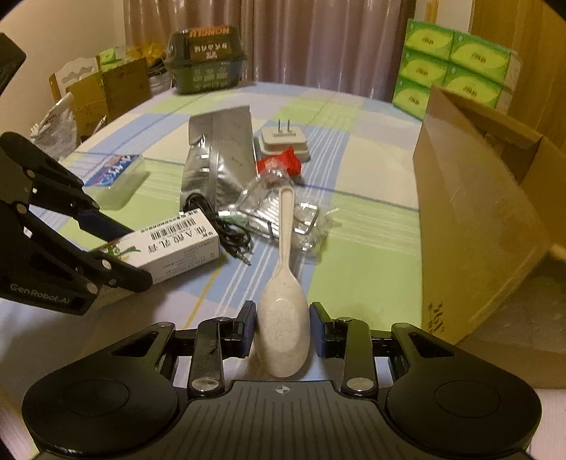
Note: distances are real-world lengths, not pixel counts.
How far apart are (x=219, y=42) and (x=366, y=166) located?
1.544 feet

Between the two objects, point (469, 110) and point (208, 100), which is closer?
point (469, 110)

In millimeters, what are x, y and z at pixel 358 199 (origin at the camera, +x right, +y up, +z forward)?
(85, 51, 285)

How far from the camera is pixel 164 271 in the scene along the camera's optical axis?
0.186m

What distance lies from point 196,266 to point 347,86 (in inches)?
57.04

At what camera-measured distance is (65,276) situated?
0.301 ft

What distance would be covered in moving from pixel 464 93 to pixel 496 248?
1.602 feet

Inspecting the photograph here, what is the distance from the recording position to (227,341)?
98 millimetres

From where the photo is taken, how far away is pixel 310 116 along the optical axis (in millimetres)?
450

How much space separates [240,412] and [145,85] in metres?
1.536

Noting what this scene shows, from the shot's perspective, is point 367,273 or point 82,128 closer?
point 367,273

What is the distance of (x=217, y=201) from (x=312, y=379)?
0.585ft

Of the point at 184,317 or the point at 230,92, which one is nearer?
the point at 184,317

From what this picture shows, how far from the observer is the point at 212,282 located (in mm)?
202

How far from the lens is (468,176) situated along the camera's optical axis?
0.144m

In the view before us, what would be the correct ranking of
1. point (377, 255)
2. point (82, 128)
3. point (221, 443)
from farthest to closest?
point (82, 128)
point (377, 255)
point (221, 443)

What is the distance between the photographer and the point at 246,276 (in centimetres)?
20.8

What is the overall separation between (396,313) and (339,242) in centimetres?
8.4

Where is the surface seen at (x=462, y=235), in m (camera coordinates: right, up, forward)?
(0.117, 0.006, 0.142)

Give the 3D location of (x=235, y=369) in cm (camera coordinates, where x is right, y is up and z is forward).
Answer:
(-2.9, -7.9, 15.4)

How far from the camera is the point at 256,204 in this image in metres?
0.235

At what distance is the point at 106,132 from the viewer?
0.420m

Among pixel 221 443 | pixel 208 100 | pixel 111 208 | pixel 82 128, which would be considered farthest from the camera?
pixel 82 128
